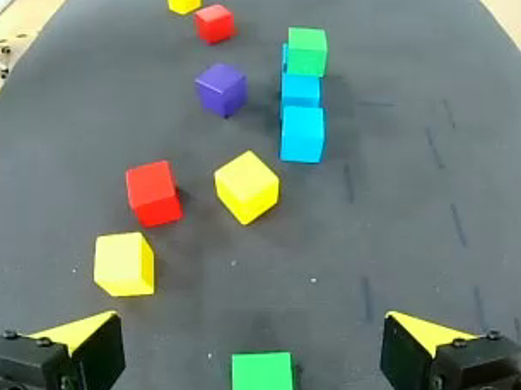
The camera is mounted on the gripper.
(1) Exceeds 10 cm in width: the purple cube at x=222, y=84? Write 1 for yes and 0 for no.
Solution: 0
